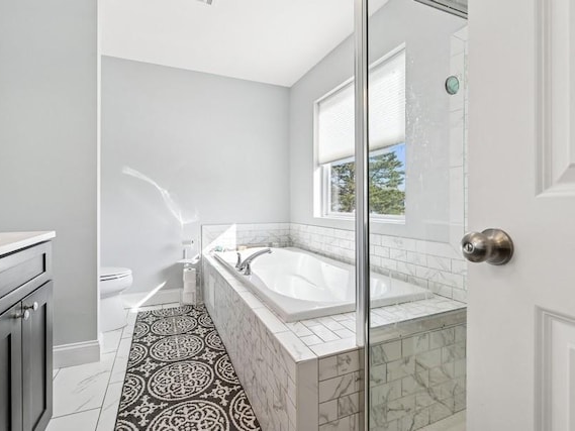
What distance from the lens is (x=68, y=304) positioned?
1848 millimetres

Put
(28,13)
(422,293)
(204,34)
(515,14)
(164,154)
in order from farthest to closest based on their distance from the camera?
(164,154) → (204,34) → (28,13) → (422,293) → (515,14)

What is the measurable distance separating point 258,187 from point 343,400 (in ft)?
8.78

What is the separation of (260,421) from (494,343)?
123 cm

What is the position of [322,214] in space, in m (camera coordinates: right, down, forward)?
(0.36, -0.01, 3.17)

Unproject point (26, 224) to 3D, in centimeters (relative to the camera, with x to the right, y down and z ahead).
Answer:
(-156, 5, 175)

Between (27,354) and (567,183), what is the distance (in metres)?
1.56

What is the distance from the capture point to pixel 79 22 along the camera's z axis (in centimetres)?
184

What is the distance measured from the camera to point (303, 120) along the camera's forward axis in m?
3.39

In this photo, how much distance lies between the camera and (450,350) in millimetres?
1141

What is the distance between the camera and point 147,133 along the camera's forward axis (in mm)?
3023

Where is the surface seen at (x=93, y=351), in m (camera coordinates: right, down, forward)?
(-1.25, 0.88, 1.90)

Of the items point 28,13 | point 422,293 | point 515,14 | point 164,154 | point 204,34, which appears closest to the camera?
point 515,14

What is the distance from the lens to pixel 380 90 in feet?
4.35

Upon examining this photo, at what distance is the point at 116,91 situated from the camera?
115 inches

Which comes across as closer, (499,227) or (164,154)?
(499,227)

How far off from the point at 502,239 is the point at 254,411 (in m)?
1.43

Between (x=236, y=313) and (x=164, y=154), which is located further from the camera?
(x=164, y=154)

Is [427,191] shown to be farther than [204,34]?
No

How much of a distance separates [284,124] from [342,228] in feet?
5.28

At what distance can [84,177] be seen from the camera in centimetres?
187

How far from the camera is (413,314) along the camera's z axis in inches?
49.6

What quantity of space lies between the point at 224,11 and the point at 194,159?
56.6 inches
